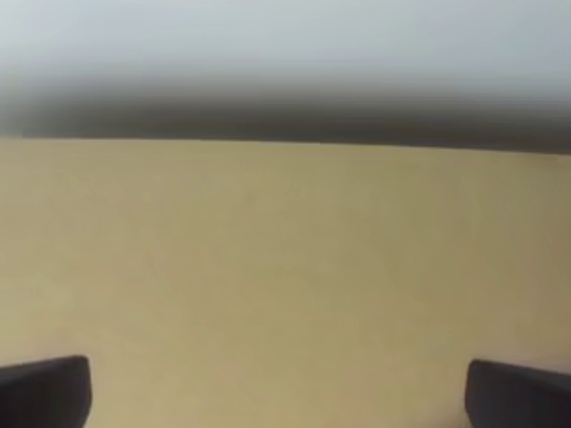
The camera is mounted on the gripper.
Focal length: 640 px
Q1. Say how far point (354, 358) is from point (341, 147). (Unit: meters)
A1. Around 0.216 m.

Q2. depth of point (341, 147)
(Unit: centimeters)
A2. About 59.7 cm from the camera.

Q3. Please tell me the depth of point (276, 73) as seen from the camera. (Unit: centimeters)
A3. Its depth is about 77.5 cm.

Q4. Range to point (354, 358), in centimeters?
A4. Depth: 46.0 cm.

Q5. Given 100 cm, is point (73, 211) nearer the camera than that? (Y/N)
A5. Y

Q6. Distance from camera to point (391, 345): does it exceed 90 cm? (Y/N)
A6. N

